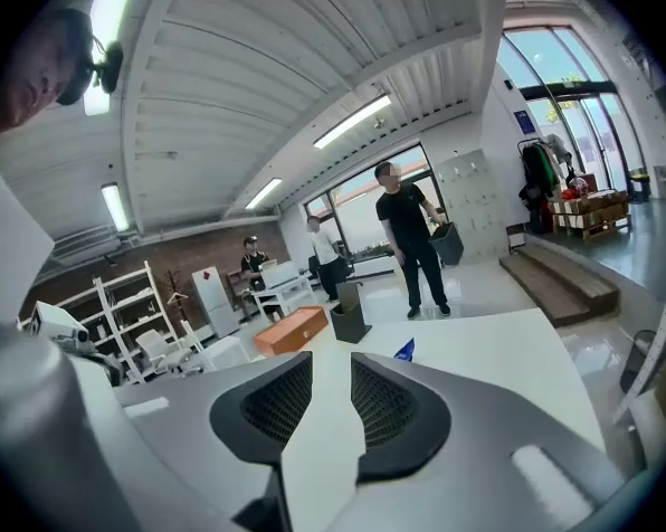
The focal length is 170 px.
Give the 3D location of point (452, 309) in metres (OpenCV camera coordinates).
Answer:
(1.328, 0.474, 1.635)

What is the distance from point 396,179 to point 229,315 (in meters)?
3.860

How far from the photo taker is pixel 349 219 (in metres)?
4.349

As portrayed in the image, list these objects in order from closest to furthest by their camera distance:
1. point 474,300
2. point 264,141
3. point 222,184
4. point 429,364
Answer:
point 429,364, point 474,300, point 264,141, point 222,184

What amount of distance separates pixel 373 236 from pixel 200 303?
427.7 centimetres

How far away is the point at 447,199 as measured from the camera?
97.15 inches

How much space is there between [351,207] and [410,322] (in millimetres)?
4111

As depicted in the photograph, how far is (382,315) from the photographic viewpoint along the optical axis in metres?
2.138

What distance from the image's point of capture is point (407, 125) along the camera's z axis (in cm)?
263.2

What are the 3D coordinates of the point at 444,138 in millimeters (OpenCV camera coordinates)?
(2133, -2468, 2474)

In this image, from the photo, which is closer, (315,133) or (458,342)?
(458,342)

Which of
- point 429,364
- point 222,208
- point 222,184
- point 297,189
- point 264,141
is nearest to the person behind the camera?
point 429,364

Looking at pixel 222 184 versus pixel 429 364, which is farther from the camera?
pixel 222 184

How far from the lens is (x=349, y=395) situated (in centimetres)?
28.2

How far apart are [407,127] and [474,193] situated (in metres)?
1.807

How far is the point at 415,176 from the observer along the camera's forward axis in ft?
10.495

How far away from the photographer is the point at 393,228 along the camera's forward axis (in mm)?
1526

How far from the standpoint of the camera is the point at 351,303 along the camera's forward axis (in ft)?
1.644

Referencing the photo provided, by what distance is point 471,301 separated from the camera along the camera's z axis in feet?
5.232

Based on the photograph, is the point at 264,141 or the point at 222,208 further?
the point at 222,208

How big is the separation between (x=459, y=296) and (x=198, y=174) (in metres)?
4.100

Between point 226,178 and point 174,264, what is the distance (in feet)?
7.195

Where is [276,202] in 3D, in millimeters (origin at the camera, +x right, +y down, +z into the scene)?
(-1662, -1871, 4708)
